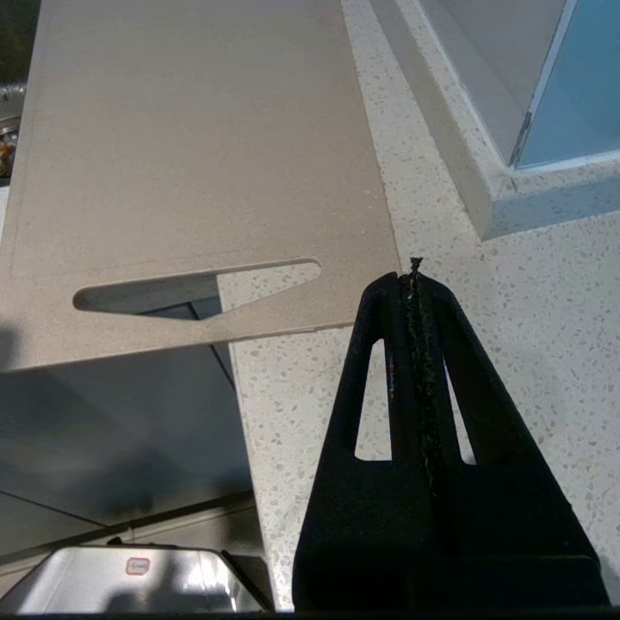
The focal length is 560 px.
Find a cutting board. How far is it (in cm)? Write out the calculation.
Position in the image: (196, 170)
Endpoints: (10, 187), (371, 139)
Size in the image = √((371 - 10)² + (187 - 139)²) = 364 px
True size ≈ 24.4 cm
Distance = focal length × true size / size in the image = 560 × 24.4 / 364 = 37.5 cm
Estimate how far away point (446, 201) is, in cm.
35.8
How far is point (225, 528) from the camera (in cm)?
103.8
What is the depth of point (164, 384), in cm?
49.7
